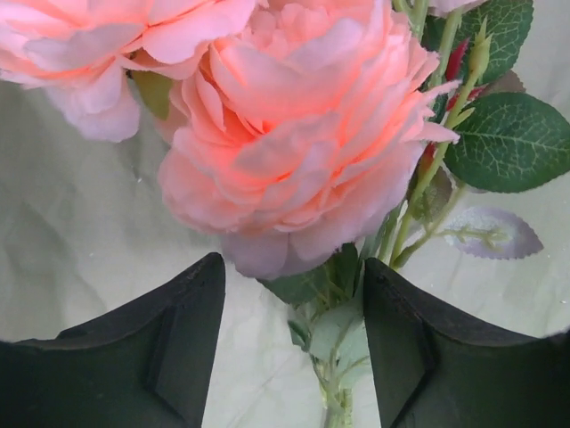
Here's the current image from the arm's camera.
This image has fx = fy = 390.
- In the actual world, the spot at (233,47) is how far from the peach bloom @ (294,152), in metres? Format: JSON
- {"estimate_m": 0.025}
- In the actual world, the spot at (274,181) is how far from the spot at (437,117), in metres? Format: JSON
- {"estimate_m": 0.063}
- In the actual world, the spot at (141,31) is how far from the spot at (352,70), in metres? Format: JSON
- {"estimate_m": 0.045}
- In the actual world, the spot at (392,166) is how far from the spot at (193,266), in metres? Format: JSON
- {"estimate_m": 0.073}
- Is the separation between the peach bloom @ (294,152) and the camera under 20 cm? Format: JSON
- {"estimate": true}
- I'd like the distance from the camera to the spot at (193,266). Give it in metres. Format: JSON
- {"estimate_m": 0.129}
